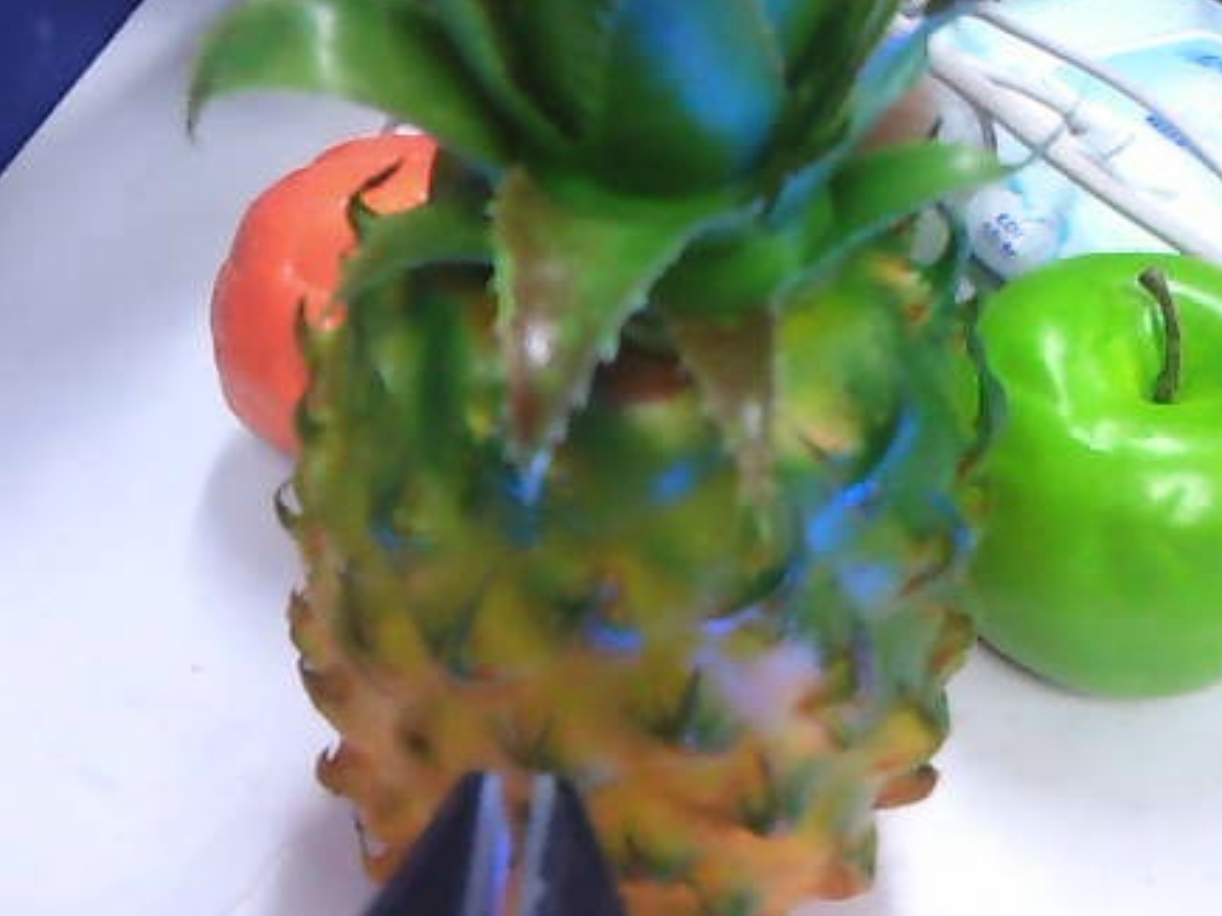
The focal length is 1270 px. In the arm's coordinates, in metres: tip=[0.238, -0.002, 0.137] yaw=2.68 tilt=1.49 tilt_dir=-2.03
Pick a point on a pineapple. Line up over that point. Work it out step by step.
Pineapple: pixel (630, 532)
Where the gripper would land: below the picture
Offset right in the picture ≈ 0.007 m
Offset up in the picture ≈ 0.037 m
Picture right, in the arm's axes = (cos(yaw), sin(yaw)) = (cos(2.68), sin(2.68)) = (-0.895, 0.445)
Picture up, in the arm's axes = (-sin(yaw), cos(yaw)) = (-0.445, -0.895)
Move = offset right × picture right + offset up × picture up = 0.007 × (-0.895, 0.445) + 0.037 × (-0.445, -0.895) = (-0.023, -0.030) m
Target = tip + move = (0.238, -0.002) + (-0.023, -0.030) = (0.215, -0.032) m
Length of the move = √((-0.023)² + (-0.030)²) = 0.038 m
Already lined up (within 0.02 m)? 0.038 ≥ 0.02, so no
